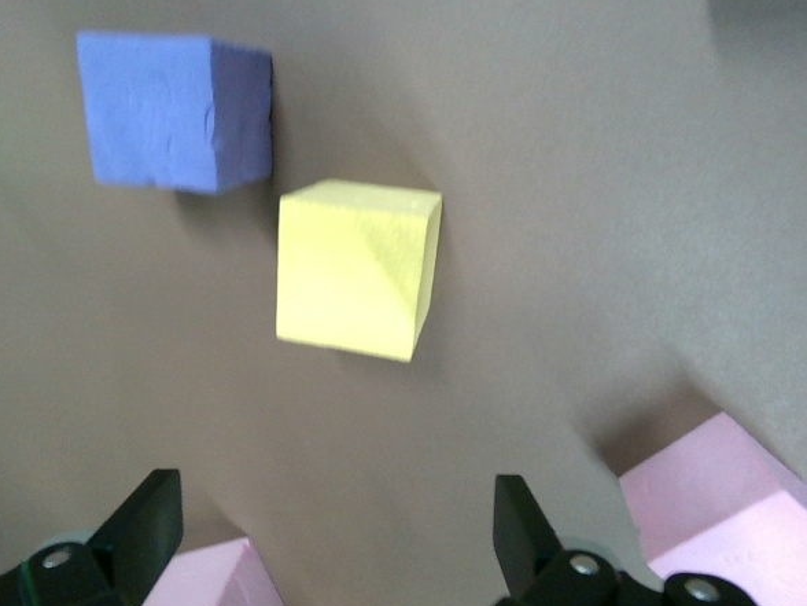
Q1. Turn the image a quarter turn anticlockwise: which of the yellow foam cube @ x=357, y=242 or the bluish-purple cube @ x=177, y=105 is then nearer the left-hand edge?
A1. the bluish-purple cube

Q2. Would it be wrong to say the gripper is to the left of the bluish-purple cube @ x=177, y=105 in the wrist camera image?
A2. yes

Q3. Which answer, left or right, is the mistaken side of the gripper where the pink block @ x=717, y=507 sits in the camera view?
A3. left

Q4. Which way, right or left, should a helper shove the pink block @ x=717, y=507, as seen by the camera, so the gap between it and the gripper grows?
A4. right

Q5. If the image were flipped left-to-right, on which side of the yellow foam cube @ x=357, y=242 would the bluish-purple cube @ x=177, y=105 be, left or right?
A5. right

